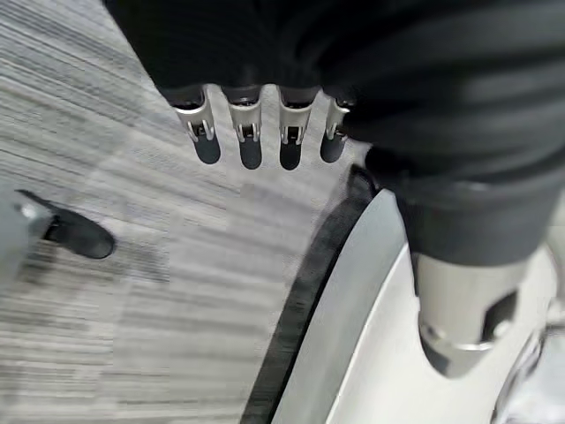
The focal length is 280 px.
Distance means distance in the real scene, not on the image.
* **d(pixel column 52, row 140, pixel column 323, row 200):** 557 mm
* **pixel column 52, row 140 distance to camera:** 474 mm
* **closer to viewer pixel column 154, row 404 vs pixel column 252, row 68:** pixel column 252, row 68
* **range offset pixel column 200, row 238 behind pixel column 533, row 67:** 575 mm
* **pixel column 323, row 200 distance to camera:** 713 mm
* **pixel column 212, row 268 depth from viewpoint:** 643 mm
